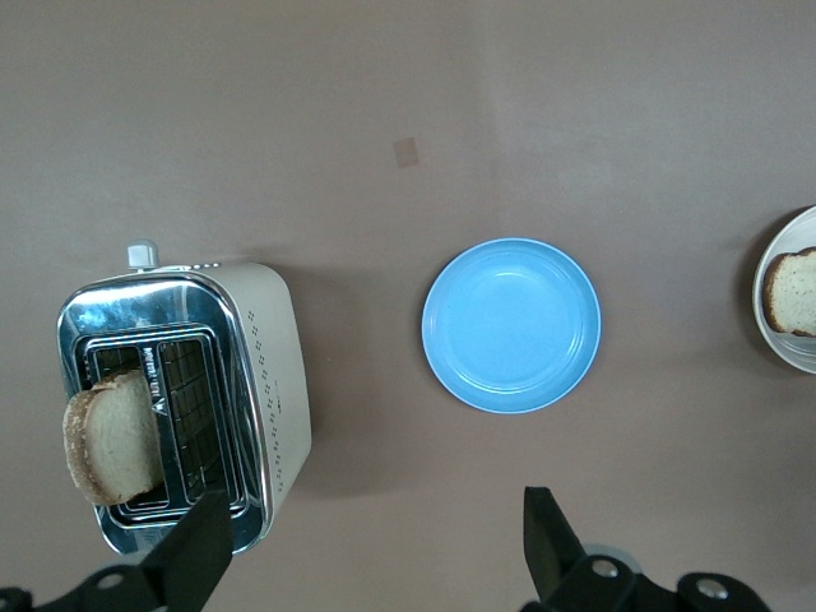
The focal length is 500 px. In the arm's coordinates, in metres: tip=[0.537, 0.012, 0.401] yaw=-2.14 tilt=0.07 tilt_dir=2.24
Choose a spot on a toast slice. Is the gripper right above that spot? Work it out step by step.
Toast slice: at (109, 423)
Where the gripper would land: (411, 309)
Error right in the image ~ -0.229 m
Error up in the image ~ -0.054 m
Image right, in the arm's axes = (cos(yaw), sin(yaw)) = (cos(-2.14), sin(-2.14)) = (-0.539, -0.842)
Image up, in the arm's axes = (-sin(yaw), cos(yaw)) = (0.842, -0.539)
Move = error right * image right + error up * image up = -0.229 * (-0.539, -0.842) + (-0.054) * (0.842, -0.539) = (0.078, 0.222) m
Target = tip + move = (0.537, 0.012) + (0.078, 0.222) = (0.615, 0.234) m
Length of the move = sqrt(0.078**2 + 0.222**2) = 0.235 m
Lined up (within 0.02 m)? 0.235 >= 0.02, so no
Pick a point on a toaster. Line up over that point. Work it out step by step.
Toaster: at (208, 330)
Where the gripper would land: (411, 309)
Error right in the image ~ -0.156 m
Error up in the image ~ 0.013 m (as if seen from straight overhead; perspective puts the point's pixel below the landing spot)
Image right, in the arm's axes = (cos(yaw), sin(yaw)) = (cos(-2.14), sin(-2.14)) = (-0.539, -0.842)
Image up, in the arm's axes = (-sin(yaw), cos(yaw)) = (0.842, -0.539)
Move = error right * image right + error up * image up = -0.156 * (-0.539, -0.842) + 0.013 * (0.842, -0.539) = (0.095, 0.124) m
Target = tip + move = (0.537, 0.012) + (0.095, 0.124) = (0.632, 0.136) m
Length of the move = sqrt(0.095**2 + 0.124**2) = 0.156 m
Lined up before moving (within 0.02 m)? 0.156 >= 0.02, so no
